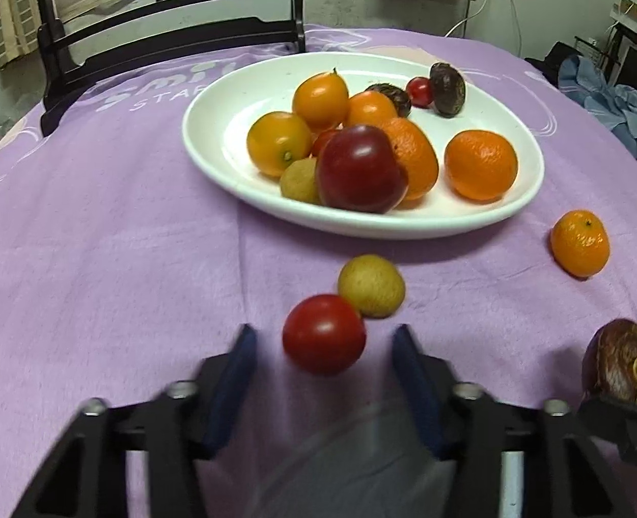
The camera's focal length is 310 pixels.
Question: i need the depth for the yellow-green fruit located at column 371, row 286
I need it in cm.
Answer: The yellow-green fruit located at column 371, row 286 sits about 11.9 centimetres away.

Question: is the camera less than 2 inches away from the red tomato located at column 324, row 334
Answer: No.

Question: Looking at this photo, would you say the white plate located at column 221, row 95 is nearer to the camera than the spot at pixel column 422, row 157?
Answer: No.

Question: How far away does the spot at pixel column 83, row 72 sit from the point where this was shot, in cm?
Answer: It's 27.6 centimetres away.

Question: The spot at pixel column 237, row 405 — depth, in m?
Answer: Somewhere near 0.088 metres.

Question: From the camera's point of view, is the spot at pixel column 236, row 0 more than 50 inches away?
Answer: No.

